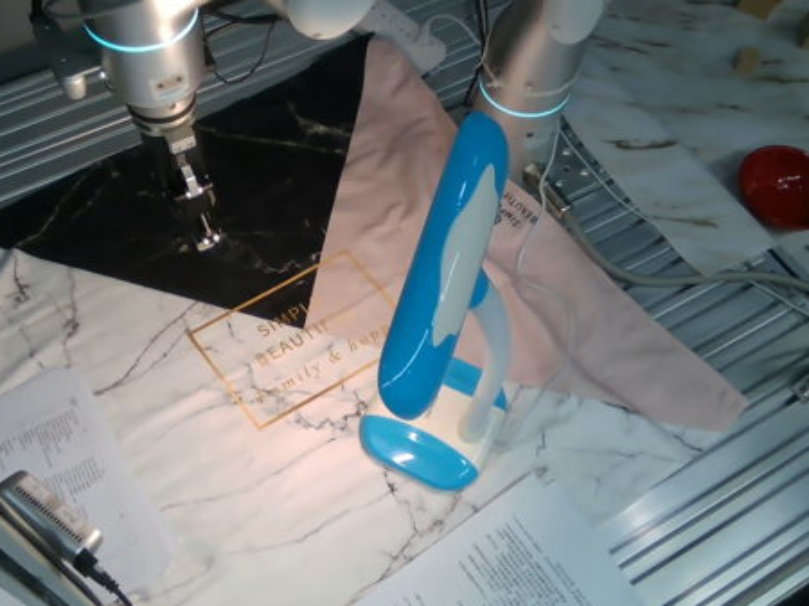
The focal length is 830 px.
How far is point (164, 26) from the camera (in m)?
0.694
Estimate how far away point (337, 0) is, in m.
0.653
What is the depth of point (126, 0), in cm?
66.0
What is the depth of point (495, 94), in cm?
110.3
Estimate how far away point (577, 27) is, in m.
0.981
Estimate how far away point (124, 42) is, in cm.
69.8
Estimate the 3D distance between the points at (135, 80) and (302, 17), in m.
0.174
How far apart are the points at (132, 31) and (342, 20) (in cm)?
17.5
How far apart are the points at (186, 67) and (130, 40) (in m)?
0.065
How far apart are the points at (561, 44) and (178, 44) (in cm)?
50.3
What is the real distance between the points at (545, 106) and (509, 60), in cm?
9.1
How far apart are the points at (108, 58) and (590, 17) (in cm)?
57.3
